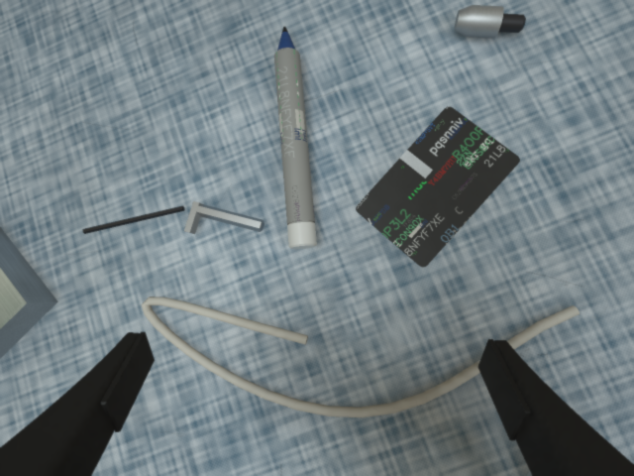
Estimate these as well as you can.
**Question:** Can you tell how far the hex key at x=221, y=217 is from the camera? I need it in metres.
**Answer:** It's 0.221 m away.

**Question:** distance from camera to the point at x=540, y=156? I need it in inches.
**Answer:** About 8.2 in.

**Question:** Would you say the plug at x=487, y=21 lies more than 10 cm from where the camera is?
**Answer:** Yes.

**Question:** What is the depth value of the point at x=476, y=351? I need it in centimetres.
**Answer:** That's 19.9 cm.

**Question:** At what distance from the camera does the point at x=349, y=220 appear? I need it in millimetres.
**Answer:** That's 218 mm.

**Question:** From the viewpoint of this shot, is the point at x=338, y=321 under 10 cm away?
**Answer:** No.

